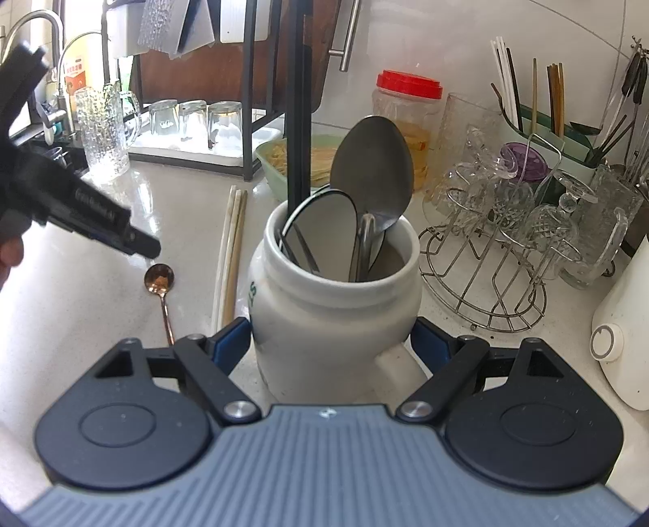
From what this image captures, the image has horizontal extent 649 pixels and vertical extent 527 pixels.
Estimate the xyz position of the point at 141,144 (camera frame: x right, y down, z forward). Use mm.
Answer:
(-335, -193, 439)

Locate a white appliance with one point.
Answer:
(621,345)

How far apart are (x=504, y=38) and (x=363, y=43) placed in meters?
0.22

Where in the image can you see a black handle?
(298, 122)

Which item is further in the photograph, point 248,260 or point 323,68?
point 323,68

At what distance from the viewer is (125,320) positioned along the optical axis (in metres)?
0.21

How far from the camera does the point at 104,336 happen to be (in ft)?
0.63

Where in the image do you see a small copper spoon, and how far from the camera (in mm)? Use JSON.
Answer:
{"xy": [159, 278], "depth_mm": 248}

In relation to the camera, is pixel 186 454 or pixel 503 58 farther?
pixel 503 58

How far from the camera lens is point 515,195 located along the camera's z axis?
262 mm

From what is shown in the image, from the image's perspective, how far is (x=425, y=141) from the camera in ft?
1.25

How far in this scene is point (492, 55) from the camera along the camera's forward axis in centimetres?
33.1

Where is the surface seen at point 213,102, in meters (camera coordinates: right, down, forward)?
(-0.189, -0.247, 0.428)

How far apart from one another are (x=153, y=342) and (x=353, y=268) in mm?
183

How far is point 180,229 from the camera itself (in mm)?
308

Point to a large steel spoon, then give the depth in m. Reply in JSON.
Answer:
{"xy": [373, 170], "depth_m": 0.109}

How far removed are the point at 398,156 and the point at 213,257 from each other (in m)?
0.23

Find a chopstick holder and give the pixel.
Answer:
[540, 134]

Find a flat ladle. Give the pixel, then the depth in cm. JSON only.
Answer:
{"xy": [325, 231], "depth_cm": 11.0}

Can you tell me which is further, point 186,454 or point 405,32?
point 405,32

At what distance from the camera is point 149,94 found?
43.8 centimetres

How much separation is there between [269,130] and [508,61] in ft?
1.33

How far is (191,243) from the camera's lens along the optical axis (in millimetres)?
294
